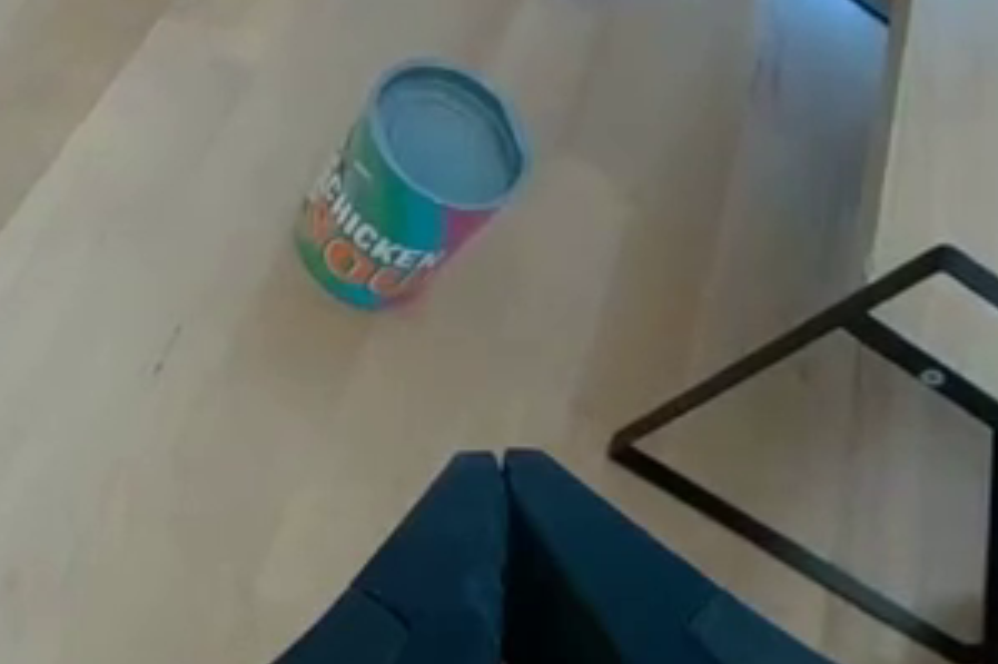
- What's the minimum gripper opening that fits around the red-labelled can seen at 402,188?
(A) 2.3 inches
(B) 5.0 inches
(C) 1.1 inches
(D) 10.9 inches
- (A) 2.3 inches
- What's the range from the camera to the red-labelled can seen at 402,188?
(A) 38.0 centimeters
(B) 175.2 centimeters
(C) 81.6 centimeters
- (A) 38.0 centimeters
